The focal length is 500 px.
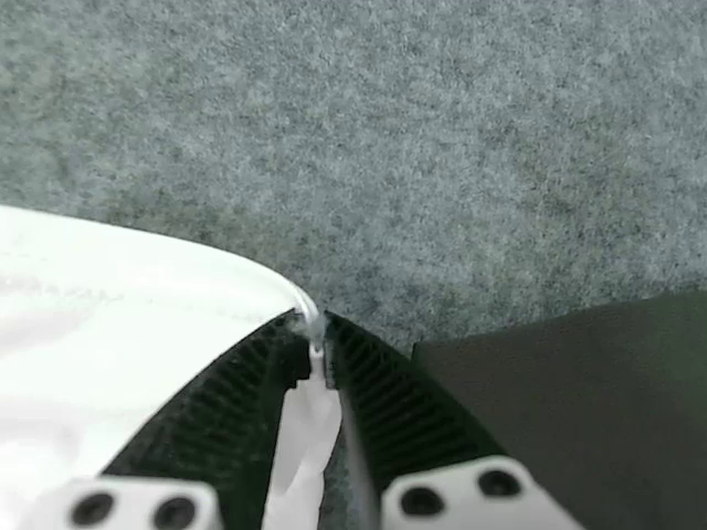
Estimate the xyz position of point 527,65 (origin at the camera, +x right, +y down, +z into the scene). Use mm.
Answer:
(63, -68, 176)

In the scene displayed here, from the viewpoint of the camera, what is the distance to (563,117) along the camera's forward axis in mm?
177

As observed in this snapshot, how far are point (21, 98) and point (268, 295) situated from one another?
96 millimetres

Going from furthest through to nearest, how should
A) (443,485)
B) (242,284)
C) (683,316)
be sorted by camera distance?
(683,316)
(242,284)
(443,485)

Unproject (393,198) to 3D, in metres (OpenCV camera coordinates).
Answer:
(0.015, -0.020, 0.165)

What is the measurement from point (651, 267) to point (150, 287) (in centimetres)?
16.8

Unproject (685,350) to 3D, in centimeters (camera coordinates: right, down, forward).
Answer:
(10.8, 2.9, 16.1)

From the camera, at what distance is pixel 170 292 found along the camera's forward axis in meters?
0.14

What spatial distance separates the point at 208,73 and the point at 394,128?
0.06 meters

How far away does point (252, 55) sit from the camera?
0.532 feet

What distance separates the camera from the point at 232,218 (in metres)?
0.16

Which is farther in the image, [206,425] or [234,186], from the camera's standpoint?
[234,186]

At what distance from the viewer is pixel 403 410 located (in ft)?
0.32

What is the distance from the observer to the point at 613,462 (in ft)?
0.51

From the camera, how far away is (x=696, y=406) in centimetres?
15.8

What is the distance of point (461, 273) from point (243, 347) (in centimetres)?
8.1

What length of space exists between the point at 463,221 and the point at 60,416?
13.3cm

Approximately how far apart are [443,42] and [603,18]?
6.3cm

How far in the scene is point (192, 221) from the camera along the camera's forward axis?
0.15 meters

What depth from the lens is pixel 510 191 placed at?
17.2cm

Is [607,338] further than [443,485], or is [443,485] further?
[607,338]

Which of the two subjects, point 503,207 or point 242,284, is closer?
point 242,284

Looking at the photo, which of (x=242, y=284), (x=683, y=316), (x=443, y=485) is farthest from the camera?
(x=683, y=316)
